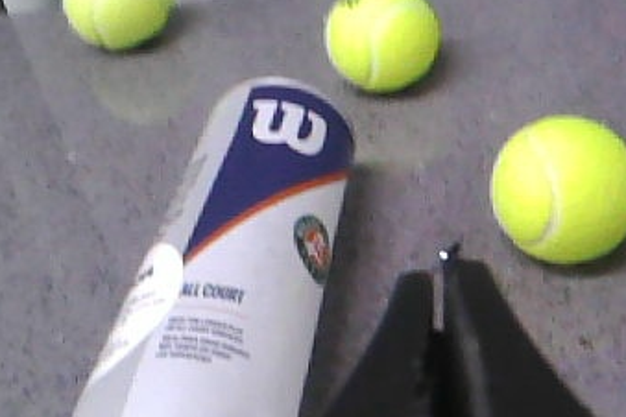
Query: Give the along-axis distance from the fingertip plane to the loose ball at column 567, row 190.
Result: 24.4 cm
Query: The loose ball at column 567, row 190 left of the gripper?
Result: No
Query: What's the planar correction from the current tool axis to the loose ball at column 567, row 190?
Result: 5.4 cm to the right, then 10.4 cm down
